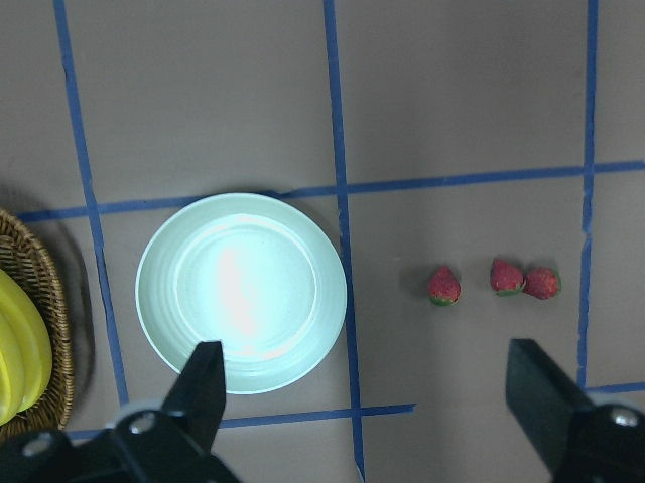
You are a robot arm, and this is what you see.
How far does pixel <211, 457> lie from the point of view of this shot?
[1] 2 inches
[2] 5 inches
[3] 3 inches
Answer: 3
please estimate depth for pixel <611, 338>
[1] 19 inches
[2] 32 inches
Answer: 1
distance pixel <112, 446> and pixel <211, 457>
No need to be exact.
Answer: 1 inch
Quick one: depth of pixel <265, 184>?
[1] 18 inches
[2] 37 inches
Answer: 1
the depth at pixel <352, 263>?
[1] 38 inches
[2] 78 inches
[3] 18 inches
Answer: 3
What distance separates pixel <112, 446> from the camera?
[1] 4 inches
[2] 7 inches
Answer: 1
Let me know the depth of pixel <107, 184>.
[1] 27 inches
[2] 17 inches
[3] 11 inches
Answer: 2
